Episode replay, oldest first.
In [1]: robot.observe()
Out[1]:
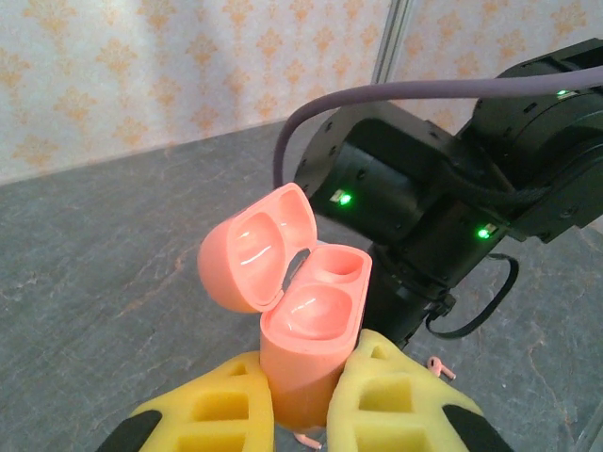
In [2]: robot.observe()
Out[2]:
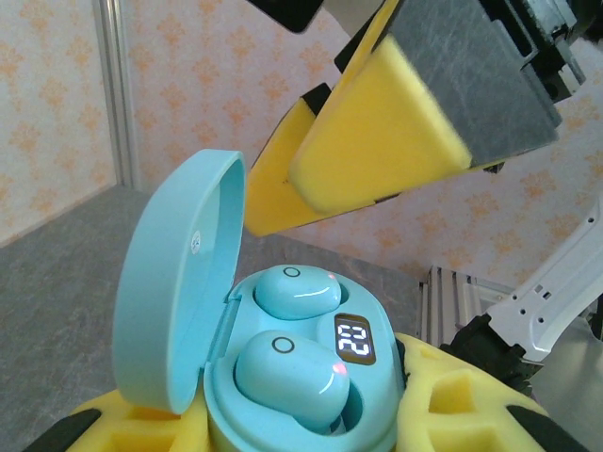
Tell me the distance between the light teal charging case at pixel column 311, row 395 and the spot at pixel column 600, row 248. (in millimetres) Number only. 421
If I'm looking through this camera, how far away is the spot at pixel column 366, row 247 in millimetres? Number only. 794
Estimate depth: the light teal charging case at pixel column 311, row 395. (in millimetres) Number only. 60
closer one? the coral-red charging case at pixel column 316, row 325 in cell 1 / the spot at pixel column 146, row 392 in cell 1 coral-red charging case at pixel column 316, row 325 in cell 1
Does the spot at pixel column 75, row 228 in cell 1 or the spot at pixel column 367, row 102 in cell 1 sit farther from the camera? spot at pixel column 75, row 228 in cell 1
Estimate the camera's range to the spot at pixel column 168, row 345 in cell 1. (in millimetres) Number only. 393
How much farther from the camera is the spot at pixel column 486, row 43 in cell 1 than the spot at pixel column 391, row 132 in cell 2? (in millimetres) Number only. 663
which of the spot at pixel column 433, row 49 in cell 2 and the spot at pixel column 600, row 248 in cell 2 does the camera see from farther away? spot at pixel column 600, row 248 in cell 2
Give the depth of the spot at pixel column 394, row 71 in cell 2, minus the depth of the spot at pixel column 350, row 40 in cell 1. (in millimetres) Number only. -756
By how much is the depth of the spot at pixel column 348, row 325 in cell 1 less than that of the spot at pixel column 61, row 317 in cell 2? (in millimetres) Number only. 444
